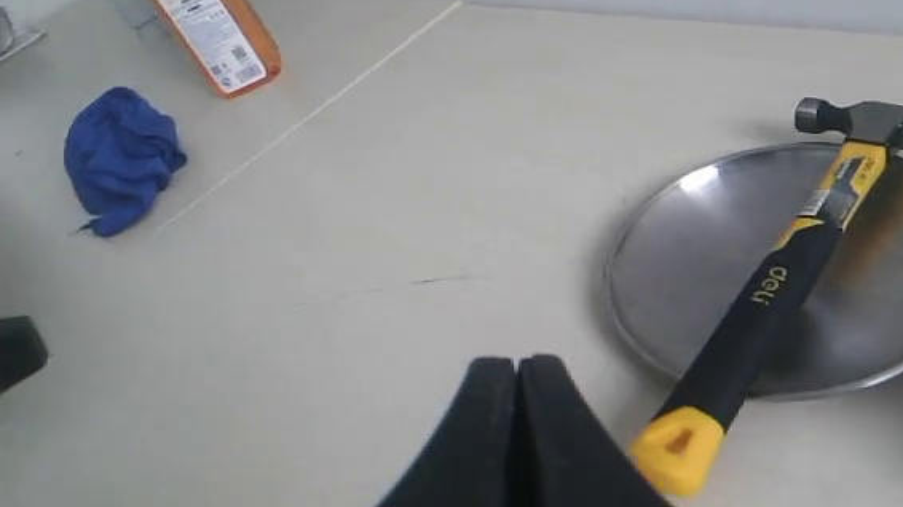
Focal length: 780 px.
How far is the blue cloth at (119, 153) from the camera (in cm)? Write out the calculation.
True size ≈ 13.3 cm
Edge pixels: (81, 203), (154, 110)
Apparent size = √((154 − 81)² + (203 − 110)²) = 118 px
Depth = focal length × true size / apparent size = 780 × 13.3 / 118 = 87.9 cm
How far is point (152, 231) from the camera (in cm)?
80.3
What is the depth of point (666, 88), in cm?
66.3
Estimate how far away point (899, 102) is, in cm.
54.5
